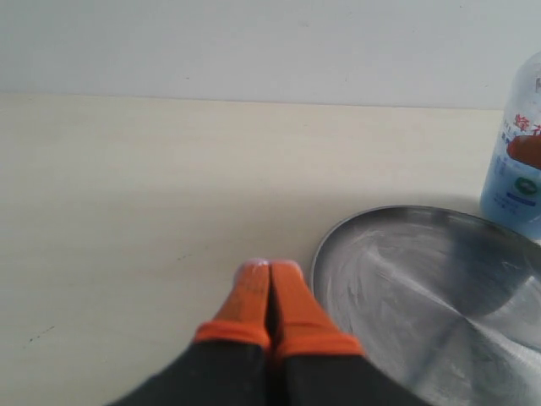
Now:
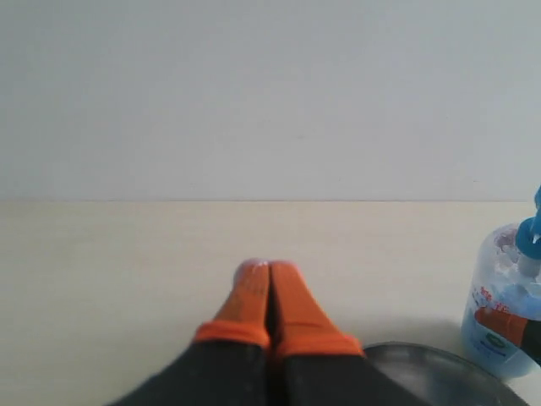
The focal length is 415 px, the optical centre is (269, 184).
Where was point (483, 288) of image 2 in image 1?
[518, 117]
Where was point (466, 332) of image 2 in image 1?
[488, 194]
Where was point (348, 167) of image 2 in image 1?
[358, 59]
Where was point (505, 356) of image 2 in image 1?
[534, 207]
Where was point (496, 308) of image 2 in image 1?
[534, 133]
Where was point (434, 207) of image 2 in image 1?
[445, 109]
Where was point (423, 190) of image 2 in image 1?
[435, 91]
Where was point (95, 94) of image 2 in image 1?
out of view
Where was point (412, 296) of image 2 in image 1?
[427, 174]
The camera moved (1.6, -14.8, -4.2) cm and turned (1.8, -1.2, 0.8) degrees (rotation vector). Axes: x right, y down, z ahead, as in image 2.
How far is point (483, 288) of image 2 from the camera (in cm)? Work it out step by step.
Match in image 1: (518, 117)
Lens distortion: small
Corrected for the turn = (518, 117) rotated by (-1.8, 1.2, -0.8) degrees = (528, 126)
Parallax in y = 126 - 288 = -162 px
Pixels from centre = 126 - 184 = -58 px
Depth = (focal length * move down - pixels from centre * move ahead) / parallax = (415 * (-14.8) - (-58) * (-4.2)) / (-162) = (-6142 - 243.6) / (-162) = -6385.6 / (-162) = 39.4 cm
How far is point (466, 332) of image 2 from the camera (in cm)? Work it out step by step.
Match in image 1: (488, 194)
Lens distortion: small
Corrected for the turn = (488, 194) rotated by (-1.8, 1.2, -0.8) degrees = (500, 204)
Parallax in y = 204 - 332 = -128 px
Pixels from centre = 204 - 184 = 20 px
Depth = (focal length * move down - pixels from centre * move ahead) / parallax = (415 * (-14.8) - 20 * (-4.2)) / (-128) = (-6142 - (-84)) / (-128) = -6058 / (-128) = 47.3 cm
